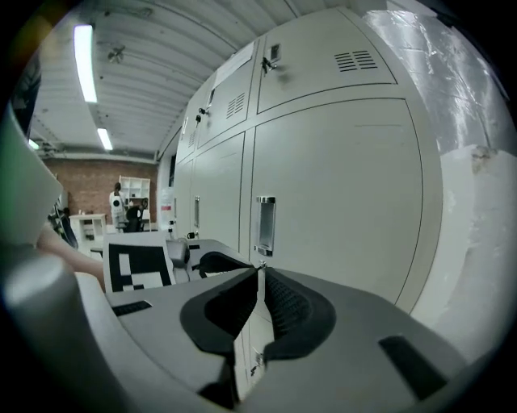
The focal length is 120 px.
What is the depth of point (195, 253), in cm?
15.1
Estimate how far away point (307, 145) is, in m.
0.17
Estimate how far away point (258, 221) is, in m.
0.23
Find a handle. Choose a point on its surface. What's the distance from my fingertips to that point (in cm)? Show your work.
Where the fingertips would meet: at (253, 265), depth ≈ 10.7 cm
Handle: at (266, 202), depth ≈ 21.4 cm
Forward = object depth − fingertip depth = 21.4 − 10.7 = 10.7 cm
Right of the fingertips ≈ 1.8 cm
Down from the fingertips ≈ -6.2 cm
Total distance = √(forward² + right² + down²) = √(10.7² + 1.8² + (-6.2)²) = 12.5 cm
